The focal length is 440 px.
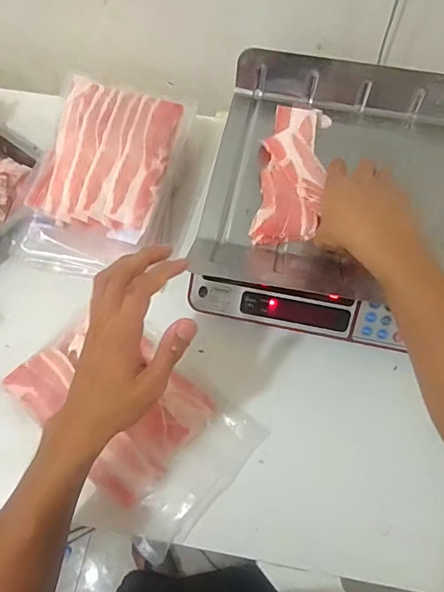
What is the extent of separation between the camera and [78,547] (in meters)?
1.335

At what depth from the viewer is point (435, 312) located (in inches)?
14.00

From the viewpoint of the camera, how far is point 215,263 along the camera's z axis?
556 millimetres

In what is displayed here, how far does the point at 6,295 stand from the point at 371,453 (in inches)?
20.60

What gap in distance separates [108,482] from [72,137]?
1.480 ft

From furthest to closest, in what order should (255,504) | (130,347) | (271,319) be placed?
(271,319) → (255,504) → (130,347)

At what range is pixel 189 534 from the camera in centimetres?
48.6

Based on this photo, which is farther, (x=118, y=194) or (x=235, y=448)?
(x=118, y=194)

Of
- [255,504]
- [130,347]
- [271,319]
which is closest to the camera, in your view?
[130,347]

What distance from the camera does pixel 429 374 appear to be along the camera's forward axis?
1.195 ft

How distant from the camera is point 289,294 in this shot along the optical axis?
0.560 meters

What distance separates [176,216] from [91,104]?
0.188 m

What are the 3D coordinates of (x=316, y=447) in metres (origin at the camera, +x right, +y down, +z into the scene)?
(0.117, 0.189, 0.539)

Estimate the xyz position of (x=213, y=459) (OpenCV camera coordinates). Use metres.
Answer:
(-0.010, 0.198, 0.517)

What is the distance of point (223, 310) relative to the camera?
0.570 meters

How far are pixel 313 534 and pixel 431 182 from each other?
0.456m

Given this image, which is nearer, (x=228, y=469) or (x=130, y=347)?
(x=130, y=347)

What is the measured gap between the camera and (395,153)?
596 millimetres

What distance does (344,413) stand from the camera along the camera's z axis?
551 millimetres

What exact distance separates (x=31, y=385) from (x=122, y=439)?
0.419 ft

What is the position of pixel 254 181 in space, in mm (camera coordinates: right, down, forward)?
(41, -145, 568)

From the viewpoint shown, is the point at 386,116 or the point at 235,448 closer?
the point at 235,448

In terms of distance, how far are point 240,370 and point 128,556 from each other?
3.556ft
